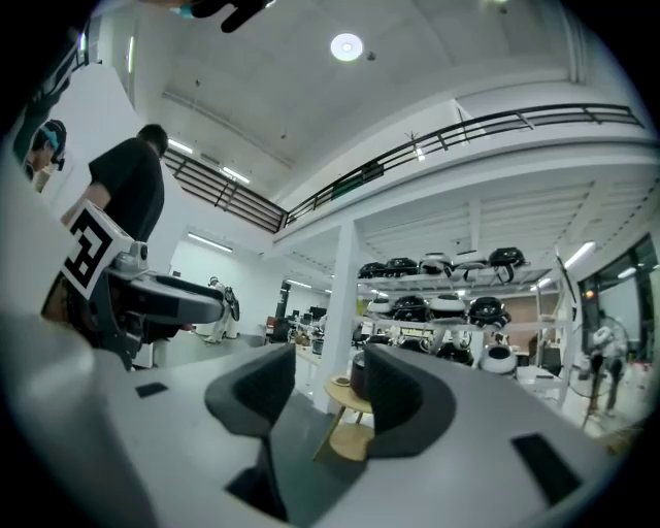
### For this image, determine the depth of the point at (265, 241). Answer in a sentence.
The point at (265, 241) is at a depth of 374 centimetres.

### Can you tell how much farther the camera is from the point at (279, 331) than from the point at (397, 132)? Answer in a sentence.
The depth of the point at (279, 331) exceeds that of the point at (397, 132) by 179 centimetres.

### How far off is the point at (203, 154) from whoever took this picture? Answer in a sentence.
From the viewpoint of this photo, the point at (203, 154) is 413 centimetres away.

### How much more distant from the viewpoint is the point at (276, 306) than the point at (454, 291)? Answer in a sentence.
The offset in depth of the point at (276, 306) relative to the point at (454, 291) is 345 centimetres.

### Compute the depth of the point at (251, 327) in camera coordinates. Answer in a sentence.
The point at (251, 327) is at a depth of 428 centimetres.

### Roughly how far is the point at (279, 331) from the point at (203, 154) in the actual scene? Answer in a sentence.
The vector from the point at (279, 331) to the point at (203, 154) has a length of 702 centimetres.

